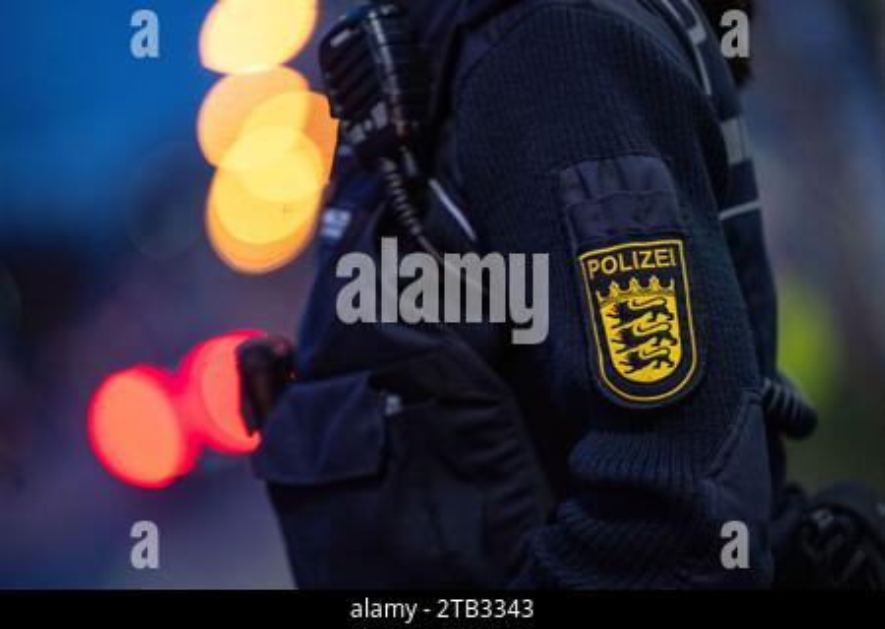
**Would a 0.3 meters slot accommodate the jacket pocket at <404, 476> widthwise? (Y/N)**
Y

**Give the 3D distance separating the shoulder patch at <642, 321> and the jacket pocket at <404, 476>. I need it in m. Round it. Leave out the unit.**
0.21

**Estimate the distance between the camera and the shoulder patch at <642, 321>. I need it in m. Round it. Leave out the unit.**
0.85

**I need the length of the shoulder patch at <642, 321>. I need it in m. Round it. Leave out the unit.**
0.09

